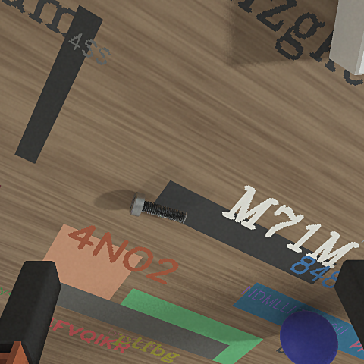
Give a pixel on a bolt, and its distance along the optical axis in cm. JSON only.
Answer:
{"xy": [154, 209], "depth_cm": 23.3}

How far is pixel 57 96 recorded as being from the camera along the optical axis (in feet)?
0.655

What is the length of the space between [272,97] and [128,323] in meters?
0.218

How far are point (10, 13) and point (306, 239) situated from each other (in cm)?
23.2

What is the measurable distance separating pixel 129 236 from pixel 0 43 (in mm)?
144

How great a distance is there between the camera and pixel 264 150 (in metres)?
0.226

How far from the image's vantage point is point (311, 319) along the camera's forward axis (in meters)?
0.287

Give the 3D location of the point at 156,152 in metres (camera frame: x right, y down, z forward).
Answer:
(-0.016, -0.018, 0.222)

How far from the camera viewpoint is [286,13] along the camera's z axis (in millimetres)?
185

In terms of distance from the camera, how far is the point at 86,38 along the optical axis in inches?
7.26

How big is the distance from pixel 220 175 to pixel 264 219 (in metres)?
0.049

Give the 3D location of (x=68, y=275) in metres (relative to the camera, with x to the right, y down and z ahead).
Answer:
(-0.087, 0.072, 0.275)

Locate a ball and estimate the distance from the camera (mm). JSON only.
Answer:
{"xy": [309, 338], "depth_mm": 278}

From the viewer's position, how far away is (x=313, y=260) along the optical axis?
0.918 ft

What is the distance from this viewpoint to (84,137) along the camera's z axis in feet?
0.701

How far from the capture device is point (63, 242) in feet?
0.843
